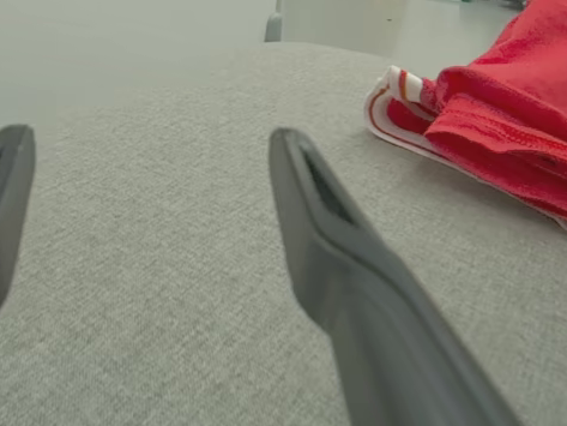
Estimate depth: the point at (x=391, y=321).
Approximately 3.0 inches.
Which is nearer in depth, the point at (x=167, y=126) or the point at (x=50, y=292)?
The point at (x=50, y=292).
What depth does the camera see the point at (x=74, y=195) at?
Approximately 10.6 inches.
Estimate the camera's range to the point at (x=102, y=59).
Approximately 30.0 inches.
For this image, determine the depth of the point at (x=342, y=70).
Approximately 19.9 inches.
Is the gap between the camera and the point at (x=478, y=15) smaller than 63 inches? Yes or no?
No.
How far is the point at (x=102, y=59) from the point at (x=167, y=126)?
Approximately 18.4 inches.
